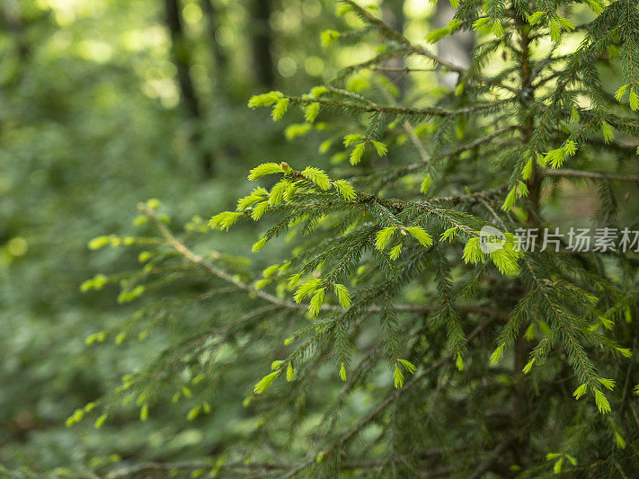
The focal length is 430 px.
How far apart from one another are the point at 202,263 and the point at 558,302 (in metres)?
1.64

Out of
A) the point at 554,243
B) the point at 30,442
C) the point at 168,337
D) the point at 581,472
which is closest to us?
the point at 581,472

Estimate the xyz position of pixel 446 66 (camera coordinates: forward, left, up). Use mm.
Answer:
(1756, -521, 713)

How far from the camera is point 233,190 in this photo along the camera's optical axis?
16.8ft

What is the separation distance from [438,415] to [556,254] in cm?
97

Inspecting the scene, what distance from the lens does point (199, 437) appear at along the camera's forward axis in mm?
4163

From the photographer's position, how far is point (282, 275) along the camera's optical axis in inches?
65.5

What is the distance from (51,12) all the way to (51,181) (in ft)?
10.0

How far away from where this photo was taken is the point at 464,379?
190cm

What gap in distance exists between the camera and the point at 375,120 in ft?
5.06

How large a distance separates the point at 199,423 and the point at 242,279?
3.25m

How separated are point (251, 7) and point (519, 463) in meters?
8.77

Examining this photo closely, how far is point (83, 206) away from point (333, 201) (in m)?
5.65

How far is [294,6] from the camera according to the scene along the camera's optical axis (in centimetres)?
1170

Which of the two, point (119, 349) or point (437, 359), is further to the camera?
point (119, 349)

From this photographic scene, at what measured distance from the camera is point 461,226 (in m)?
1.20

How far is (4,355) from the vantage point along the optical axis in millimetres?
4723

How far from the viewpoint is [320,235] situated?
7.03 feet

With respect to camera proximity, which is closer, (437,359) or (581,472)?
(581,472)

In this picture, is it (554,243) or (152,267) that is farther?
(152,267)

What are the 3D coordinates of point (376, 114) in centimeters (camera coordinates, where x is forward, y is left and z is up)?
(155, -21, 45)

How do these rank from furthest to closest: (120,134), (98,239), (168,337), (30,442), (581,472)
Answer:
(120,134), (30,442), (168,337), (98,239), (581,472)

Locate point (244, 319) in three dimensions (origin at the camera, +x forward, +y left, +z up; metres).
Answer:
(2.12, 0.38, -0.40)
